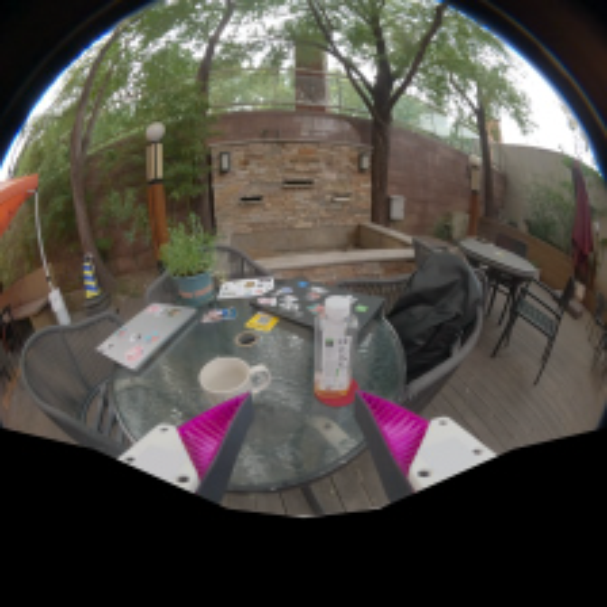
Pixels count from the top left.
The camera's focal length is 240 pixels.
pixel (426, 123) behind the papers located at (250, 288) (depth) = 2.13 meters.
pixel (342, 443) observed depth = 0.32 meters.
straight-line distance pixel (153, 407) to the papers located at (250, 288) = 0.51 meters.
Euclidean distance pixel (410, 158) to pixel (315, 174) = 1.79 meters.
true distance pixel (342, 443) to pixel (367, 383) = 0.15 meters.
pixel (367, 383) camera distance = 0.45 meters.
pixel (153, 407) observed depth = 0.36 meters.
